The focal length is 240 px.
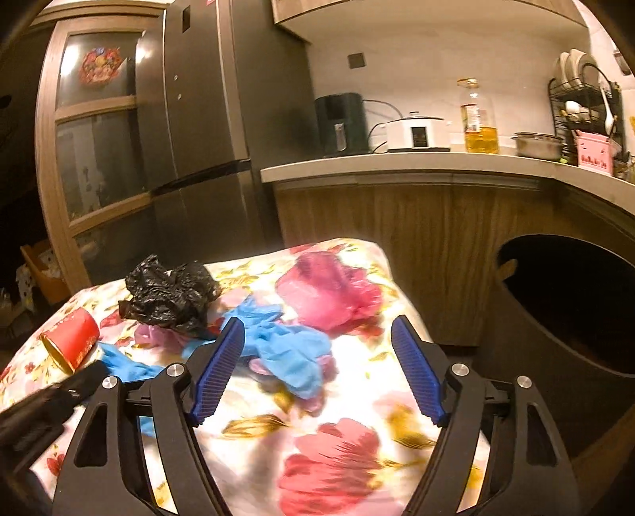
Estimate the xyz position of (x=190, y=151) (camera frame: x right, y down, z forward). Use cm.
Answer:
(-49.4, -42.4, 80.9)

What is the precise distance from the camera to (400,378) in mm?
176

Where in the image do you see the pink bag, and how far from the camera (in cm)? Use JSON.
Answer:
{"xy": [329, 289], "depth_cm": 24.6}

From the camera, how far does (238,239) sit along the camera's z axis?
88.1cm

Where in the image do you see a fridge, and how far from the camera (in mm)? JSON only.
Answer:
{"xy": [206, 131], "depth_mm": 737}

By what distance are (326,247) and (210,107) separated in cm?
68.4

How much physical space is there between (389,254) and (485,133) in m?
0.674

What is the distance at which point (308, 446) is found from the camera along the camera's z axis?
0.130 meters

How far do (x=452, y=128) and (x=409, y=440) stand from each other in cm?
128.6

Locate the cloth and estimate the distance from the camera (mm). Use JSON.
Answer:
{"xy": [317, 436], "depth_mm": 137}

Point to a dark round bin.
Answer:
(572, 313)

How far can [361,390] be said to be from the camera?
0.569 feet

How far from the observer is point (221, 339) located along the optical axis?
9.5cm

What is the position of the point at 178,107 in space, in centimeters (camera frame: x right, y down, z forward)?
(-55.8, -61.9, 74.2)

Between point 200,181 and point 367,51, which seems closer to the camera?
point 200,181

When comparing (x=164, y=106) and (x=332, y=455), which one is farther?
(x=164, y=106)

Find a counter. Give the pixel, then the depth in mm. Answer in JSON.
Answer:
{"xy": [397, 167], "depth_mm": 656}

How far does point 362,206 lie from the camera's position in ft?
2.531

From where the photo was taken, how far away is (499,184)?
1.786 ft

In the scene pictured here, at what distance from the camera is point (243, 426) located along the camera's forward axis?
0.461 ft

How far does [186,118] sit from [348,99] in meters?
0.700

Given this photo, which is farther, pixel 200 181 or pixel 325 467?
pixel 200 181
